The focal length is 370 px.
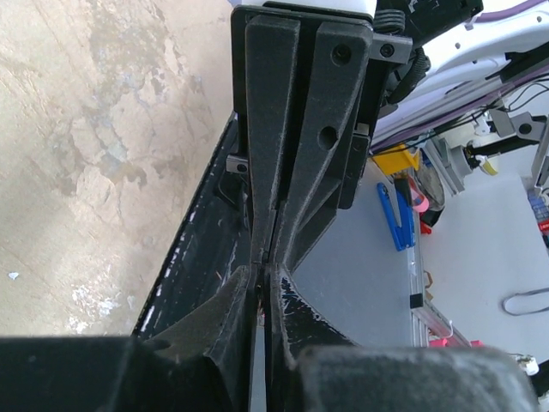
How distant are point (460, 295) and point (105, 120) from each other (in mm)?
2715

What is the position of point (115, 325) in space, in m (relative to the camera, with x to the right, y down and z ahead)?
(-0.127, 0.096, 0.295)

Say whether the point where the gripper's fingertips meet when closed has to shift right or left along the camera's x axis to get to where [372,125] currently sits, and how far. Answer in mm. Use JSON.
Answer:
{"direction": "right", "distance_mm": 55}

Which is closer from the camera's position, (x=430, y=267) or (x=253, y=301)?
(x=253, y=301)

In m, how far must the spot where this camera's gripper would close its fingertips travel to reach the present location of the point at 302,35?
0.098

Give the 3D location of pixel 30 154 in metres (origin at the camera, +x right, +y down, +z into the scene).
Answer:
(-0.190, -0.040, 0.290)

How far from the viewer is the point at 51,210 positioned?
0.945 feet

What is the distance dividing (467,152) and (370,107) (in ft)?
4.315

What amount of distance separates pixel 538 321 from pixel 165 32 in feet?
8.554

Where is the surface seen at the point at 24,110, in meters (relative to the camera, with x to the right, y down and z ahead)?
(-0.200, -0.076, 0.297)

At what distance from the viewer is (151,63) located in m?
0.423

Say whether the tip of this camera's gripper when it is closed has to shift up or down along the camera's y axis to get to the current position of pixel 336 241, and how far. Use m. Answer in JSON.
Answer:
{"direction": "down", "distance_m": 0.031}

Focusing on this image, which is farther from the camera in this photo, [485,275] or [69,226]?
[485,275]

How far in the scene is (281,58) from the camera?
0.150 metres

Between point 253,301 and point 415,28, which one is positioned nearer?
point 253,301

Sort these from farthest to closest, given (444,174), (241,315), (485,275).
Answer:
(485,275), (444,174), (241,315)

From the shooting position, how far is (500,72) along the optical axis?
42.6 cm

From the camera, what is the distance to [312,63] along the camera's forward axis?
0.149 meters

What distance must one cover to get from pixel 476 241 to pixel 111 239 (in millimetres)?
2970

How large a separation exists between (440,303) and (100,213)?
271.0cm

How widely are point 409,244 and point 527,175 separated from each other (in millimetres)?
2827

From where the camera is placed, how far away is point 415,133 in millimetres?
737

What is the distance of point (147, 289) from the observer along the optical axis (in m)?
0.326

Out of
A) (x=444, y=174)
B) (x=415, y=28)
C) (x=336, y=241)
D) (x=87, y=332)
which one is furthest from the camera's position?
(x=444, y=174)

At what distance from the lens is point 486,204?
2.938 m

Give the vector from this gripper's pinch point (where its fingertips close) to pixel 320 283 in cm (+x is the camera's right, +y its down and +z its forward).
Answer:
(6.9, 8.3, 37.1)

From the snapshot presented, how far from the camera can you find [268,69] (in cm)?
15.3
